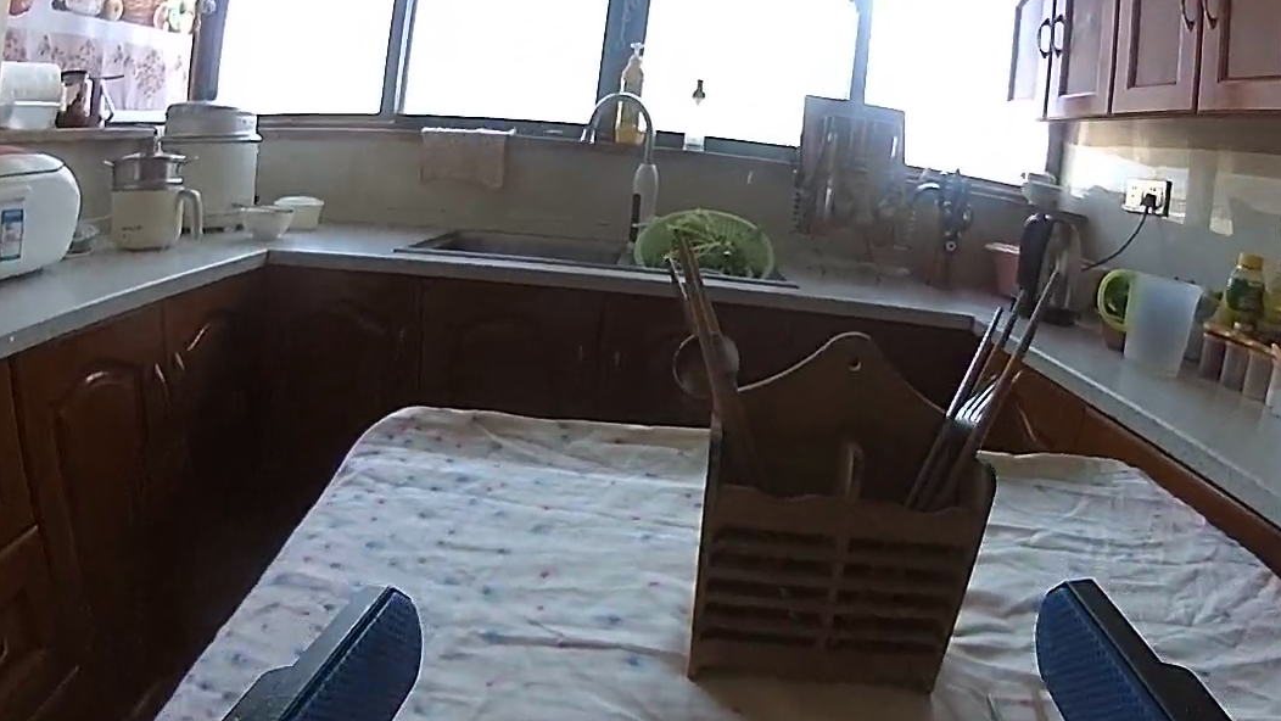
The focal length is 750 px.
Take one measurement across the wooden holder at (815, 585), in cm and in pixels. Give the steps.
Physical size ~ 18.9 cm
Edges: (830, 680), (866, 338)
Apparent size = sqrt((866 - 830)**2 + (680 - 338)**2) = 344 px
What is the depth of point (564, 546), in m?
0.50
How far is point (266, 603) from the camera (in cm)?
36.8
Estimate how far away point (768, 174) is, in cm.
186.2
